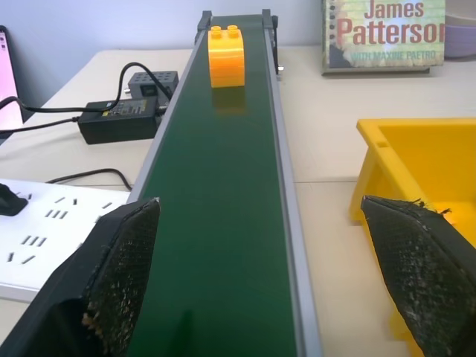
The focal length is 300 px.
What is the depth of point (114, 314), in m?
0.07
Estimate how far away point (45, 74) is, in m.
0.64
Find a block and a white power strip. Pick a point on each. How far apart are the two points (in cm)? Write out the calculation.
Block: at (227, 56), depth ≈ 26.3 cm
White power strip: at (45, 238), depth ≈ 20.7 cm
Gap across the image ≈ 19.9 cm
Depth gap = 26.3 - 20.7 = 5.6 cm
Distance = sqrt(gap across the image^2 + depth gap^2) = sqrt(19.9^2 + 5.6^2) = 20.7 cm
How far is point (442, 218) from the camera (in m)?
0.07
